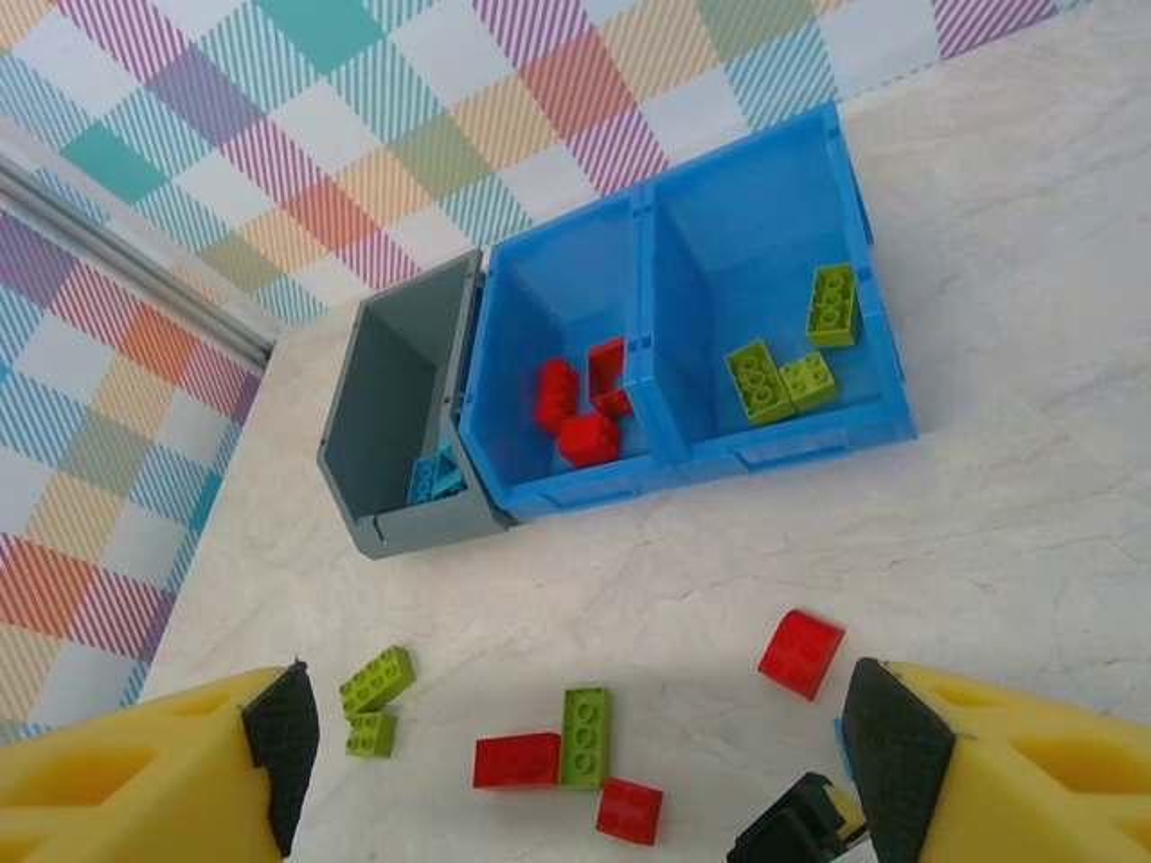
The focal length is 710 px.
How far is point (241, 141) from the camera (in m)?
0.772
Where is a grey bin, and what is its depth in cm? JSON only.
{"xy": [387, 396], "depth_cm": 70.1}
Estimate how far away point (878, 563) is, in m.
0.439
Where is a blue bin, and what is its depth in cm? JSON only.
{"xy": [720, 459], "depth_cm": 47.6}
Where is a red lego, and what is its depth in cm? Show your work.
Location: (799, 651)
Edge pixels: (784, 686), (818, 616)
Size in the image = √((818 - 784)² + (686 - 616)²) = 78 px
Real size ≈ 4.7 cm
Depth = focal length × real size / size in the image = 710 × 4.7 / 78 = 42.8 cm
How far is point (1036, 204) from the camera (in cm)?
50.2
